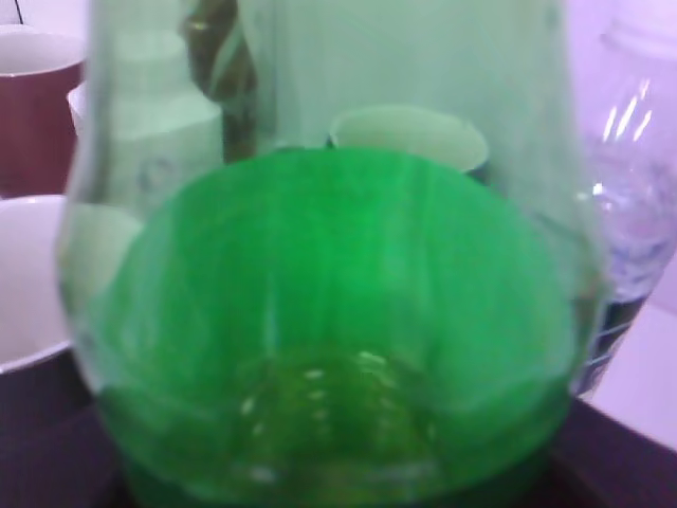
Is the camera closer to the spot at 2,64 than to the spot at 662,378?
A: No
B: Yes
Answer: A
Estimate how far the spot at 2,64 lies from the spot at 642,383 in the physical scene.
A: 21 in
B: 14 in
C: 45 in
D: 31 in
Answer: A
Compute the depth of the spot at 642,383 in camera coordinates.
A: 23 in
B: 47 in
C: 11 in
Answer: C
